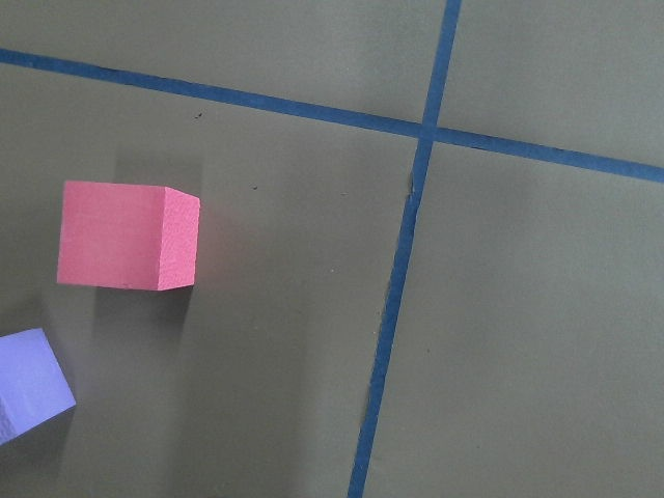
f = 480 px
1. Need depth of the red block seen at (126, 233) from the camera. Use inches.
around 10.9 inches
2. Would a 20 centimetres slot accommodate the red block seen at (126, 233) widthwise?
yep
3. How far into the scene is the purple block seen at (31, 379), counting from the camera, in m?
around 0.311 metres
